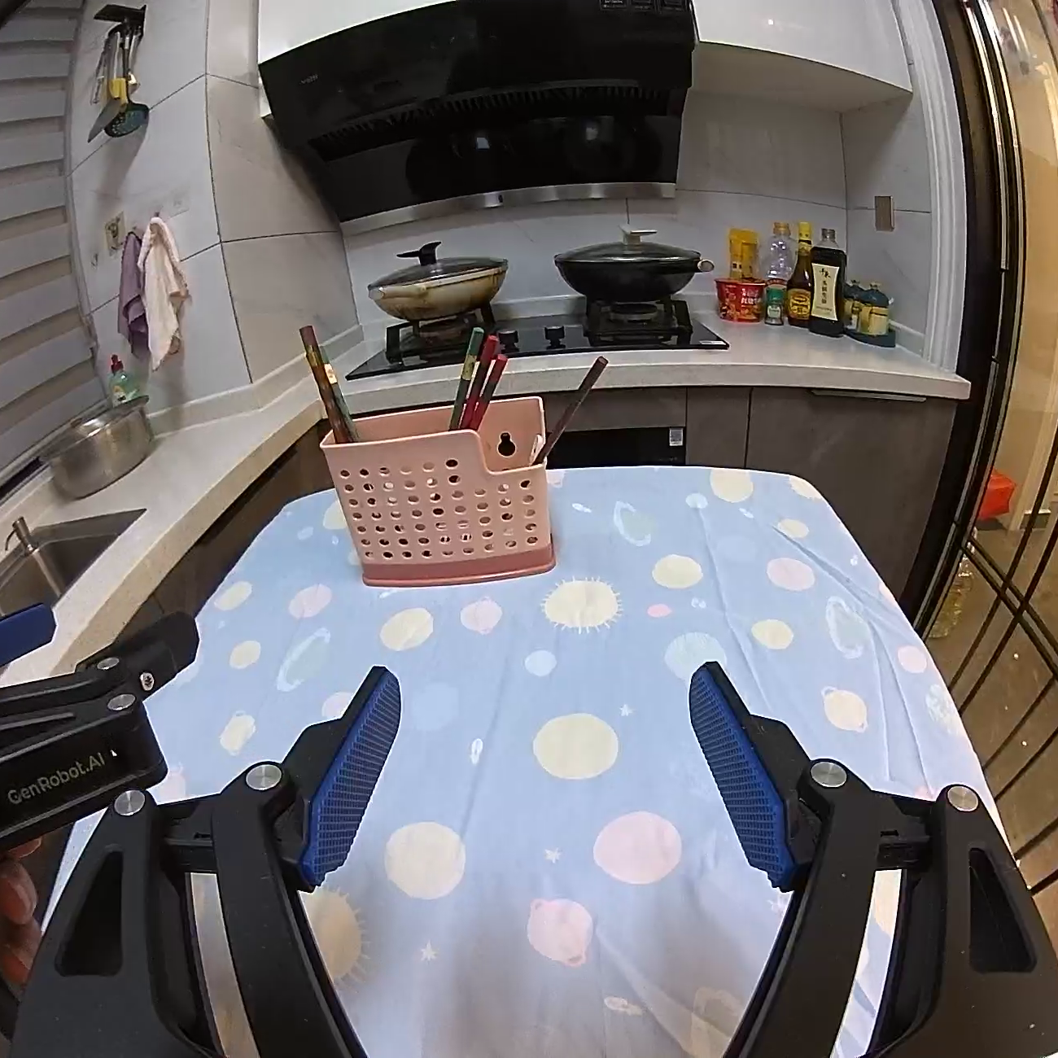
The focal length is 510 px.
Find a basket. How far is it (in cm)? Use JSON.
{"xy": [435, 504], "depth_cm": 41.3}
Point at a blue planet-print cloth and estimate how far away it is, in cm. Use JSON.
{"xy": [548, 887], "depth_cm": 22.9}
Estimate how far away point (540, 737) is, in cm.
31.5
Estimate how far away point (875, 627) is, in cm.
35.5
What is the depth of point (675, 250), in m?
0.912
